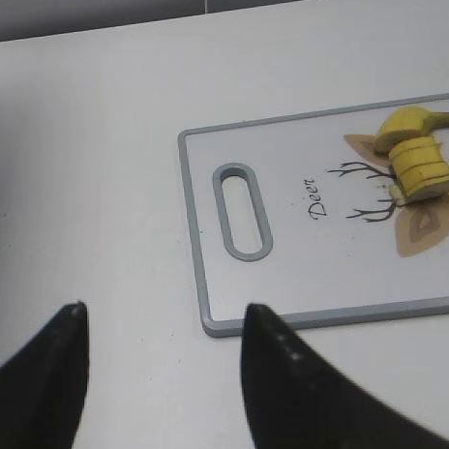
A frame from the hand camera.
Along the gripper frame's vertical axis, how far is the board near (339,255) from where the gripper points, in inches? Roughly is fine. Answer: down by 4
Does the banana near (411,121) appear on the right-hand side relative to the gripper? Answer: Yes.
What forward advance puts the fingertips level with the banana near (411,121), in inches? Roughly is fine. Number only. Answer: 13
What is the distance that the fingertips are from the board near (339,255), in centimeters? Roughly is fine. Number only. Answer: 29
